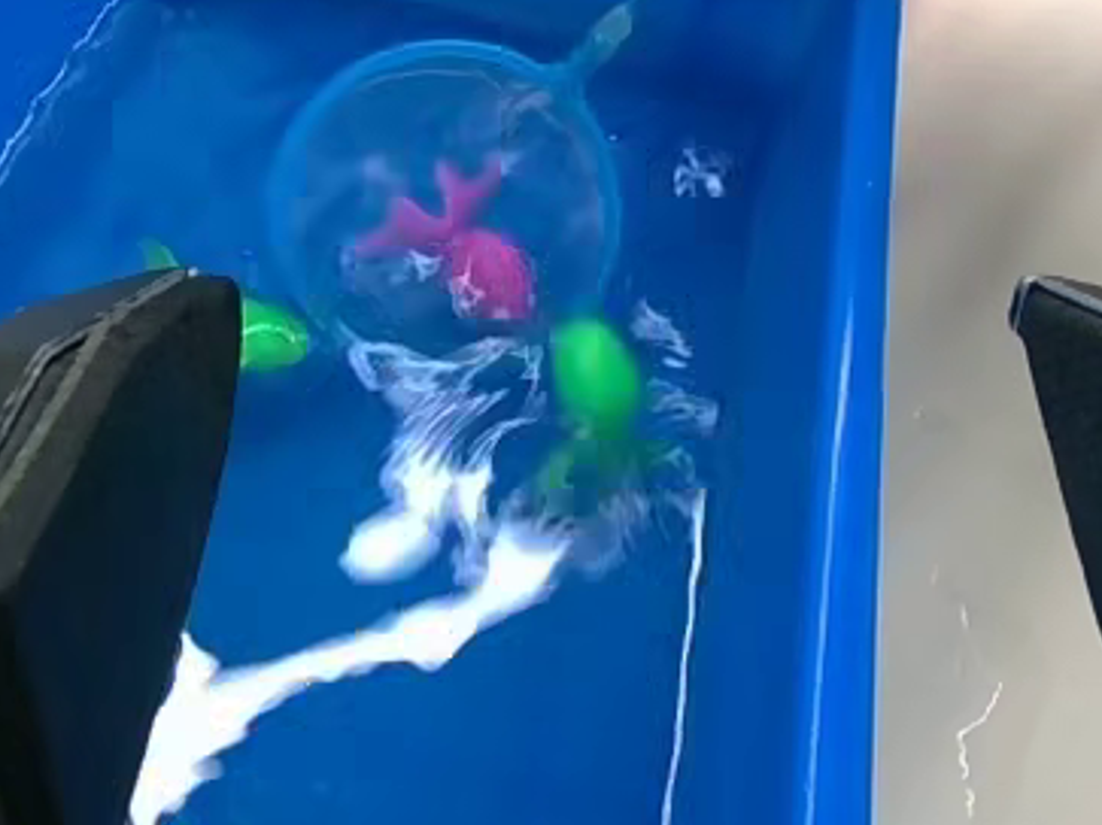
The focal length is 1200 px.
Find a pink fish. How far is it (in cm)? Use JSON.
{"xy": [487, 274], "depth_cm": 22.9}
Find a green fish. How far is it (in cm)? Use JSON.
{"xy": [277, 338], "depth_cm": 21.1}
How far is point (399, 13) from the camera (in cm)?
29.5
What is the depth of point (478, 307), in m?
0.228
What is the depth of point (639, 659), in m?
0.195
